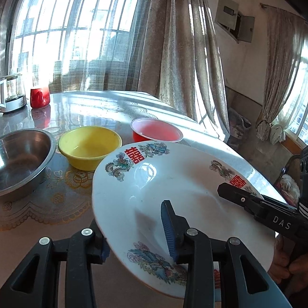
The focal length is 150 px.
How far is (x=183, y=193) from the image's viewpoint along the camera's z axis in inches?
6.69

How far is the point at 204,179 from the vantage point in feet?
0.634

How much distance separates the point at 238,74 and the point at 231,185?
2323mm

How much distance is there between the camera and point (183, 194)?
0.170m

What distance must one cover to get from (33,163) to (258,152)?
7.472 feet

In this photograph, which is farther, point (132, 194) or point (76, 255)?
point (132, 194)

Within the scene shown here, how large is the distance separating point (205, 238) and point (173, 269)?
0.029m

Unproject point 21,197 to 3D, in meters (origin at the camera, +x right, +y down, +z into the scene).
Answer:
(-0.198, 0.062, 0.143)

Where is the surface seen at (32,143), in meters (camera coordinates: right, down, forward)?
(-0.230, -0.025, 0.206)

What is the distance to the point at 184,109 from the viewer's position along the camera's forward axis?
1.040m

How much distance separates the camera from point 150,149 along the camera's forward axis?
0.600 feet

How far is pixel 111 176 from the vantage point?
12.3 cm

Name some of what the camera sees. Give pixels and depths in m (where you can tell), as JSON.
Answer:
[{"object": "large white plate", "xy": [165, 183], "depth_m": 0.171}, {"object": "red mug", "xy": [39, 97], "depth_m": 0.394}, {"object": "red bowl", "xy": [156, 134], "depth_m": 0.358}, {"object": "shiny table", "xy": [11, 232]}, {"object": "smooth yellow bowl", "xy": [90, 147], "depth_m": 0.281}, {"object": "round steel bowl", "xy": [11, 164]}]

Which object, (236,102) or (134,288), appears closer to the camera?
(134,288)

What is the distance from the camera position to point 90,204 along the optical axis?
18.3 cm

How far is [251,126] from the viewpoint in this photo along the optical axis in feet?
5.662

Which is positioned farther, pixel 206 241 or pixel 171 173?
pixel 171 173

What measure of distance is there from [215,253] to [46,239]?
9.9 cm
